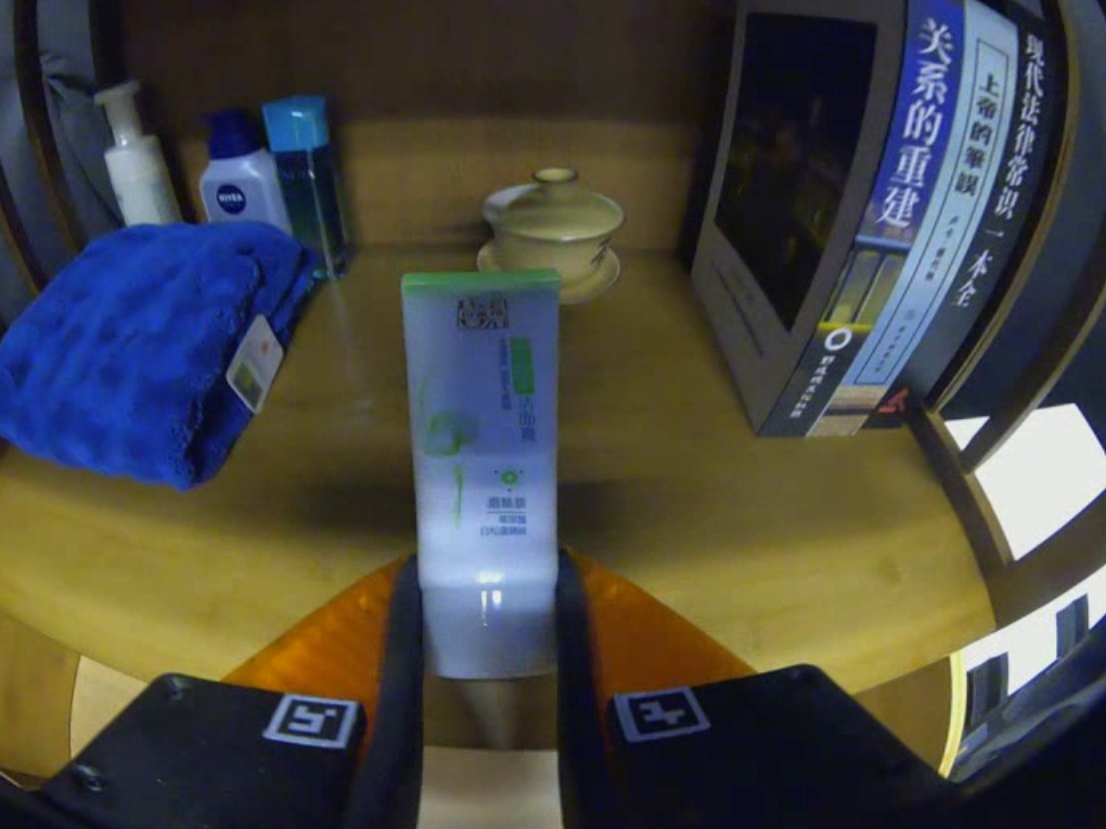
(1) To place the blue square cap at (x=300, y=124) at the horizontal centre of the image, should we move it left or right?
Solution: right
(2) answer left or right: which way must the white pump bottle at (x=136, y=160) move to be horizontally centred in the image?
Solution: right
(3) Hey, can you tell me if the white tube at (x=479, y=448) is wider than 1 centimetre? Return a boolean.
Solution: true
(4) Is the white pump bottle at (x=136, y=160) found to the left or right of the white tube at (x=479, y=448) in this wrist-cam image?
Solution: left
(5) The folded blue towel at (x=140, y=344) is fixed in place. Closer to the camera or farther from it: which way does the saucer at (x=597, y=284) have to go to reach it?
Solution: closer
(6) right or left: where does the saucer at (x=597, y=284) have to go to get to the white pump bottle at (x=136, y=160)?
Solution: left
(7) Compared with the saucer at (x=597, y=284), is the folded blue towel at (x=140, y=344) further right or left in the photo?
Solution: left
